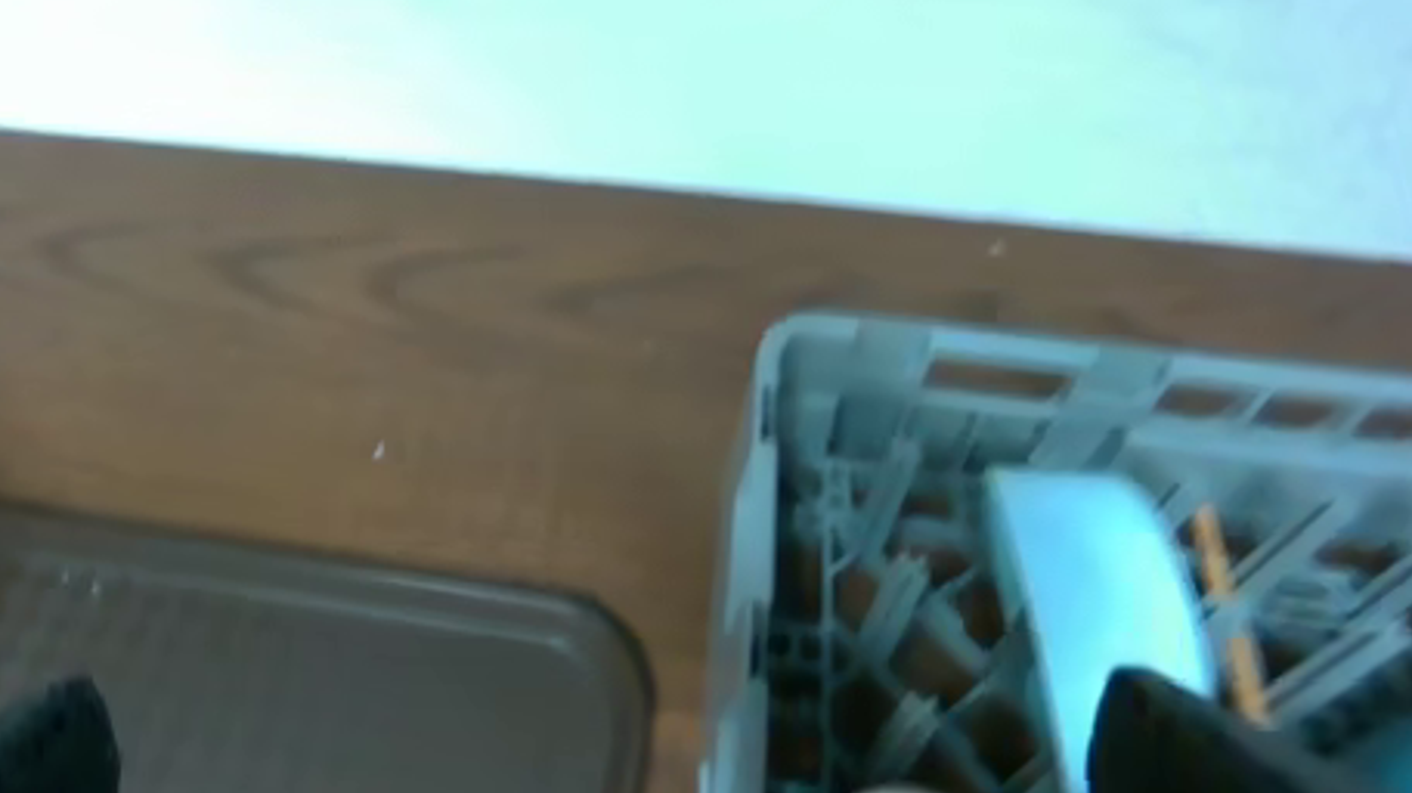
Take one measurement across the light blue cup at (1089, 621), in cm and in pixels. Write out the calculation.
Physical span ≈ 5.4 cm
Opposite edges: (1029, 639), (1193, 593)
Span in pixels = √((1193 − 1029)² + (639 − 593)²) = 170 px
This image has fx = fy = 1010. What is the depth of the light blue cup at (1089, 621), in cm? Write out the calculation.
Distance = focal length × physical span ÷ span in pixels = 1010 × 5.4 ÷ 170 = 32.1 cm
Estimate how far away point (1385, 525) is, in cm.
44.3
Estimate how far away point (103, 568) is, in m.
0.458
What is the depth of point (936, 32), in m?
0.518
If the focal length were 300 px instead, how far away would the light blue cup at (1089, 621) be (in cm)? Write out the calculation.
Distance = focal length × physical span ÷ span in pixels = 300 × 5.4 ÷ 170 = 9.5 cm
